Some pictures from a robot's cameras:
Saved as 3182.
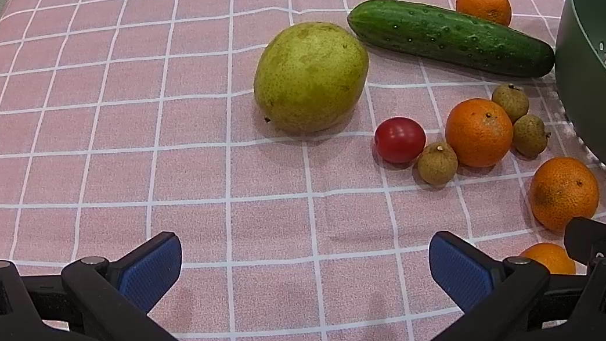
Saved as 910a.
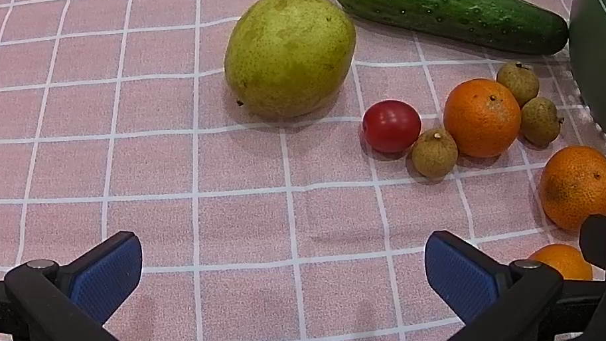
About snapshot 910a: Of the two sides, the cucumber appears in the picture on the right.
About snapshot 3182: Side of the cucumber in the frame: right.
